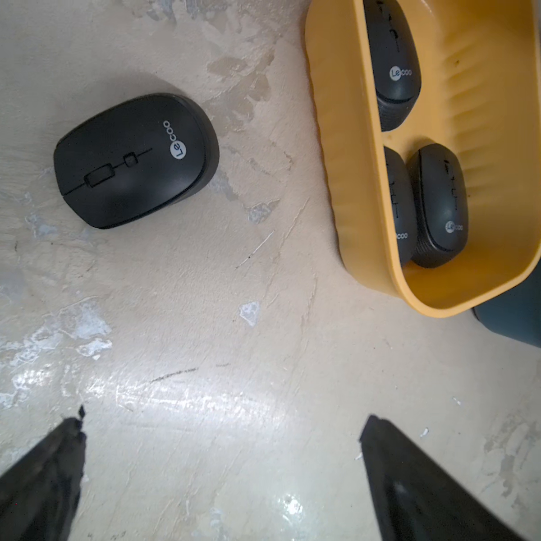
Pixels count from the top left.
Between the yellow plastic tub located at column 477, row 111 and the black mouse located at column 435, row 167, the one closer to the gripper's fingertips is the black mouse.
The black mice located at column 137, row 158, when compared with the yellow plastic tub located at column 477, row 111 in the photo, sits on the left.
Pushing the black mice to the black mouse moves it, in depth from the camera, farther
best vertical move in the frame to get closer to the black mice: up
